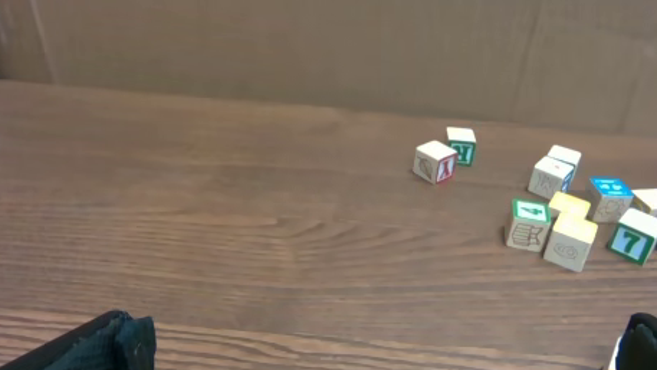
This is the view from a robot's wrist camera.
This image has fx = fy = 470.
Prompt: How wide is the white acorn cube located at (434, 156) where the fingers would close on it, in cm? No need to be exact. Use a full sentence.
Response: In reality, the white acorn cube located at (434, 156) is 4cm wide.

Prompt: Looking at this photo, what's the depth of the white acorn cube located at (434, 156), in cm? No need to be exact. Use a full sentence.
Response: The distance from the camera to the white acorn cube located at (434, 156) is 46cm.

